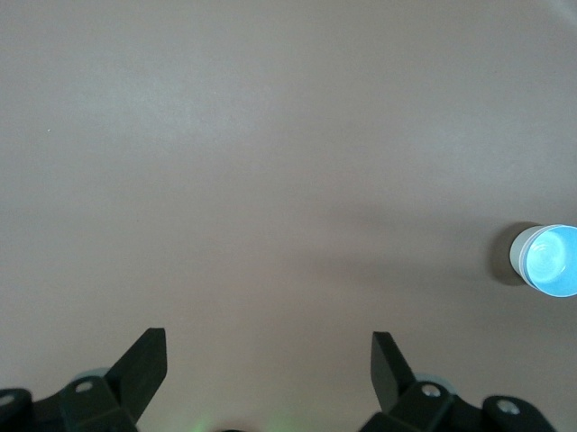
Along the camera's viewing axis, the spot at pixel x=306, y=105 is 23 in out.
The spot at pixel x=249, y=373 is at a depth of 26 in.
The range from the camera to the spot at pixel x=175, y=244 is 24 in.
